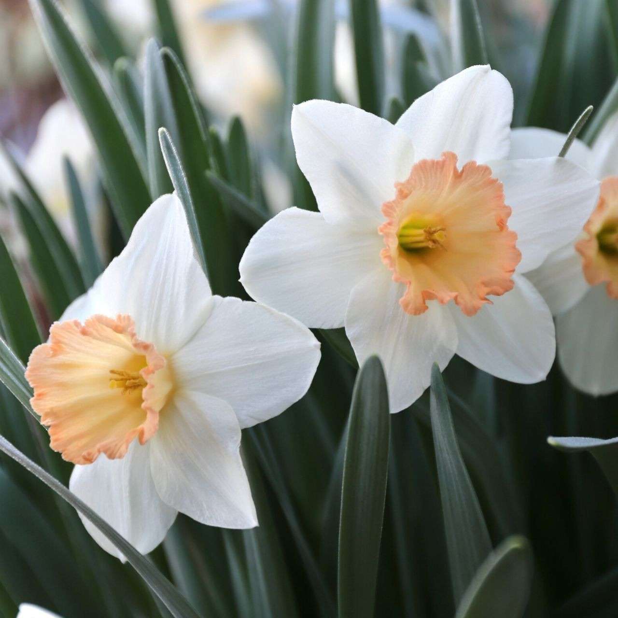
What is the distance between the peach colored corona located at (448,236) and the white petal located at (158,278), measured point to point in millimetres?
=> 80
Between the dark green leaf located at (456,496) and the green leaf located at (200,181), what's closest to the camera?
=> dark green leaf
Work out how far the peach colored corona located at (448,236) is from the camera's viewpoint. Measure in millimetres.
=> 293
What distance is the white petal located at (158,278) from the camera at in millimetres?
=> 275
Tell me the distance between the camera and the spot at pixel (345,230). Measure in millimetres.
=> 278
Compare the depth of the spot at pixel (596,415) and the spot at pixel (200,491); which is closer to the camera?
=> spot at pixel (200,491)
For the log: distance between the dark green leaf located at (456,496) and the green leaf located at (200,181) in millimetres?
=> 121
